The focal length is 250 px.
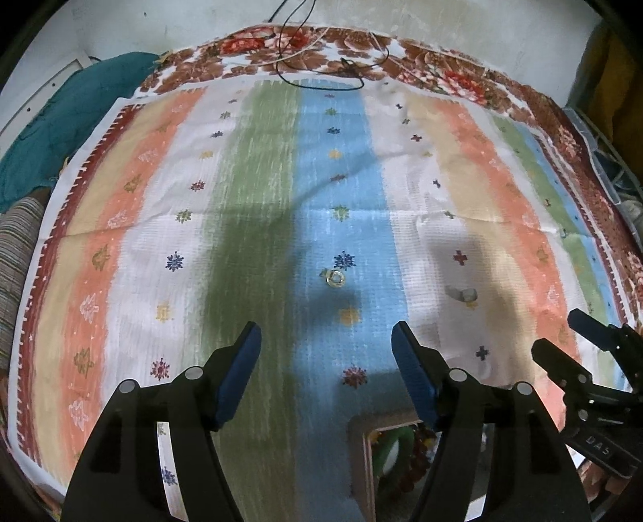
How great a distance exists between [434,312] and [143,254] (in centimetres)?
33.6

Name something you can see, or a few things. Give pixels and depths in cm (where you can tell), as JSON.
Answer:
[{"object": "black cable", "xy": [321, 76]}, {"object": "small gold ring", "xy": [336, 277]}, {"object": "striped cushion", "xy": [15, 249]}, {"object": "green bangle", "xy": [388, 446]}, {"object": "tin", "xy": [360, 461]}, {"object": "floral sheet", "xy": [442, 76], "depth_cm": 51.6}]

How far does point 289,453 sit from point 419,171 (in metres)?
0.375

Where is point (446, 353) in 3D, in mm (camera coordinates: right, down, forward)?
(123, 90, 218)

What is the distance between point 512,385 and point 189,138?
1.913ft

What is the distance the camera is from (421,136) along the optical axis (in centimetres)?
37.0

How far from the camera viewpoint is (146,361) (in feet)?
0.606

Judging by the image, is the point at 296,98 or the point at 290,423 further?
the point at 296,98

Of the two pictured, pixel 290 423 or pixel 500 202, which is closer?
pixel 290 423

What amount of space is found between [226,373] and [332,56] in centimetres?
75.4

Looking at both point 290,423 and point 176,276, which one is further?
point 176,276

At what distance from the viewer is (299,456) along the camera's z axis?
0.543ft

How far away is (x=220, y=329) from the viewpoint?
0.212 metres

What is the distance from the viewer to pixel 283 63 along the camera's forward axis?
1.566ft

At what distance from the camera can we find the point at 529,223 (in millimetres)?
315

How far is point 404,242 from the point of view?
0.893ft

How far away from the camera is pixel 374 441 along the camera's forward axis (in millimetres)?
137

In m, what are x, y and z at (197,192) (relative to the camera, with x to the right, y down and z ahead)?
(-0.167, -0.094, 0.282)
